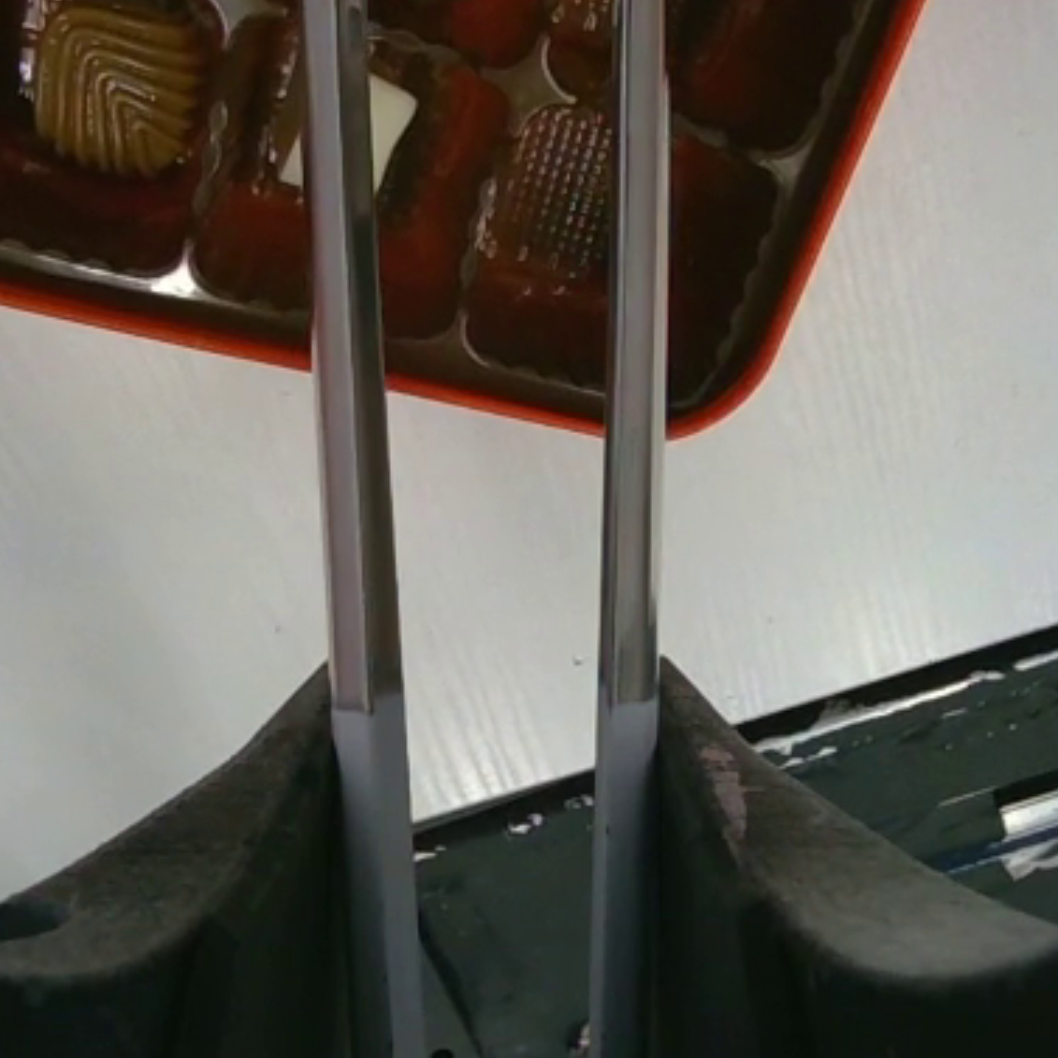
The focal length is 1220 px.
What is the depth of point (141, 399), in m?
0.24
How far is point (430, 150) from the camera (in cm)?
19.3
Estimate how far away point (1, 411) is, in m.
0.24
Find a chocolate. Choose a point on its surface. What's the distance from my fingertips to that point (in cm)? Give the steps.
Where the fingertips would meet: pixel (499, 676), depth ~ 14.9 cm
Chocolate: pixel (122, 77), depth ~ 18.7 cm
Forward = object depth - fingertip depth = 18.7 - 14.9 = 3.8 cm
Right of the fingertips ~ -5.9 cm
Down from the fingertips ~ -8.8 cm
Total distance = sqrt(forward**2 + right**2 + down**2) = sqrt(3.8**2 + (-5.9)**2 + (-8.8)**2) = 11.3 cm
